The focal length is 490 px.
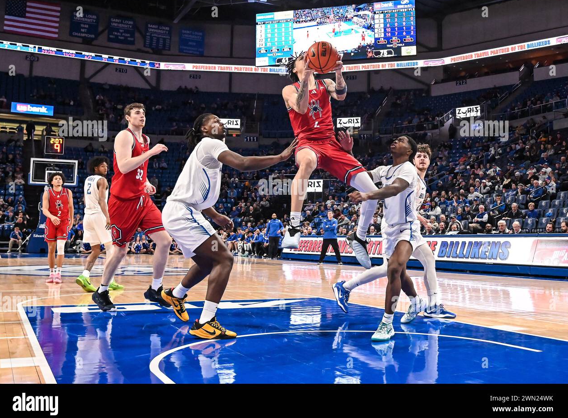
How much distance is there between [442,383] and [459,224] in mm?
11594

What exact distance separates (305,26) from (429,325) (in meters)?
21.2

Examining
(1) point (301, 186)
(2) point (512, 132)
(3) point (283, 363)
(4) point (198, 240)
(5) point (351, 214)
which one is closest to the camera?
(3) point (283, 363)

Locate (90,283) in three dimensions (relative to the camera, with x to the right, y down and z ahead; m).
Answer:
(-2.99, 1.15, 7.51)

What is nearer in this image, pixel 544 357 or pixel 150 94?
pixel 544 357

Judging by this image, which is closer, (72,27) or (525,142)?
(525,142)

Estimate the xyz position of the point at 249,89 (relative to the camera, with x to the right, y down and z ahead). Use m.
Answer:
(-2.29, -8.00, 32.46)

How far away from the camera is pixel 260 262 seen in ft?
56.0

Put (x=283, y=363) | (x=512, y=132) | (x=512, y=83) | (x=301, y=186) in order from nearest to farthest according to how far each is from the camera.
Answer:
(x=283, y=363), (x=301, y=186), (x=512, y=132), (x=512, y=83)

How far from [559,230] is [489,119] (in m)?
13.7

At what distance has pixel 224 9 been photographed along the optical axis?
31.1 metres

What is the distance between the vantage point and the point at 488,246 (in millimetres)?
12372

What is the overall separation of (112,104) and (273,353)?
28983 millimetres

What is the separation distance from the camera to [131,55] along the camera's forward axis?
30306mm

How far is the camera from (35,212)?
24081 millimetres

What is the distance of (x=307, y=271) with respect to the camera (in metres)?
12.6

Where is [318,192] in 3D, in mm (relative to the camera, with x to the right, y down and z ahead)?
(1717, -814, 24410)

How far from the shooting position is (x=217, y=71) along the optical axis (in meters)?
32.0

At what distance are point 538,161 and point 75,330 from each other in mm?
18640

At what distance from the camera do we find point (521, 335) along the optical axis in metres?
4.25

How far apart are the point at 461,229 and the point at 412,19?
46.7 ft

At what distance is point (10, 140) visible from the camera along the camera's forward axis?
25779 mm

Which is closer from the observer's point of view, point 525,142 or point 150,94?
point 525,142
